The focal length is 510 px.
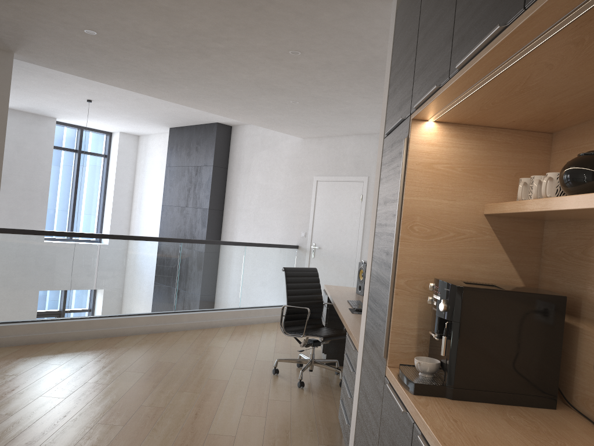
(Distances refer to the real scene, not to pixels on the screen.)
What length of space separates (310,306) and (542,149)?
3.12m

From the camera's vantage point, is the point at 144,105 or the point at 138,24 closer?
the point at 138,24

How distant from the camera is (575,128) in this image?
6.44ft

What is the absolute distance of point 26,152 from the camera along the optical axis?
9635 mm

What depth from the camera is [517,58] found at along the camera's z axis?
1.32 m

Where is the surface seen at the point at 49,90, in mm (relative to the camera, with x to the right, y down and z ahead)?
(-3639, -1937, 7550)

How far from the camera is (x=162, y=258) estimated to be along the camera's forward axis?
604 cm

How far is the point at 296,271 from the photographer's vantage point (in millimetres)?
4884

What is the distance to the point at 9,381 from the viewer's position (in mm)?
3913

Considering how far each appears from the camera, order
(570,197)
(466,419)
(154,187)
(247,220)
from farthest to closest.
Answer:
(154,187)
(247,220)
(466,419)
(570,197)

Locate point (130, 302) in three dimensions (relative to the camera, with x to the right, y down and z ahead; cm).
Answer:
(-187, 89, 579)

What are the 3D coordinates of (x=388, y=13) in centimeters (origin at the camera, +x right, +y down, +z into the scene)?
(55, -124, 306)

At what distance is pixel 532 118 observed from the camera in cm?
192

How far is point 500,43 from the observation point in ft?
4.06

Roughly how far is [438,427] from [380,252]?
1121mm

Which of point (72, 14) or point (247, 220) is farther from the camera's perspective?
point (247, 220)

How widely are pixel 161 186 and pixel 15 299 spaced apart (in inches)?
224

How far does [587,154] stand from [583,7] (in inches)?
24.8

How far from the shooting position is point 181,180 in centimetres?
935

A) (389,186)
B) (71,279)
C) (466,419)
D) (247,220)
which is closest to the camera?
(466,419)

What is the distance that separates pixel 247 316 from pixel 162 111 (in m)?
3.65

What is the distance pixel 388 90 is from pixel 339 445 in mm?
2241

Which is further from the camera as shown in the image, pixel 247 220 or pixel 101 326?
pixel 247 220
